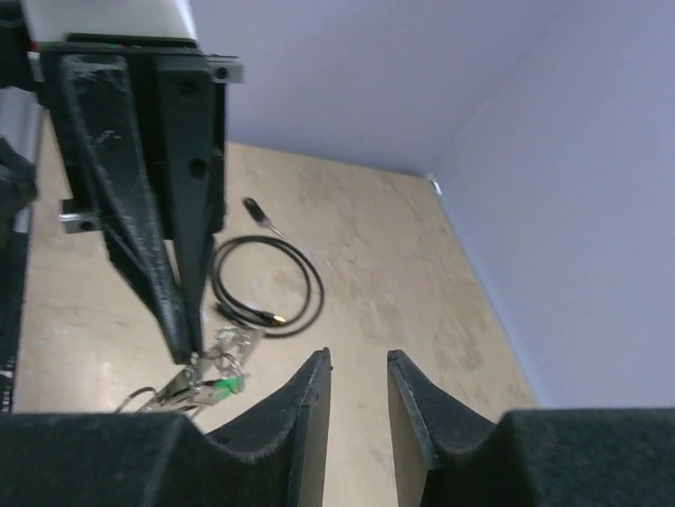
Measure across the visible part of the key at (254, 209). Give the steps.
Real size ≈ 6.8 cm
Edge pixels: (244, 198), (272, 231)
Size in the image = √((272 - 244)² + (231 - 198)²) = 43 px
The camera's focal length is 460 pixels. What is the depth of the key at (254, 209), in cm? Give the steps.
Depth = focal length × real size / size in the image = 460 × 6.8 / 43 = 72.7 cm
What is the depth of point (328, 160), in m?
0.928
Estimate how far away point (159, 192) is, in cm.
19.5
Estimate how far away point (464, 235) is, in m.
0.964
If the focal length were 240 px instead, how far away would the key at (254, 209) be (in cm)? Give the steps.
Depth = focal length × real size / size in the image = 240 × 6.8 / 43 = 38.0 cm
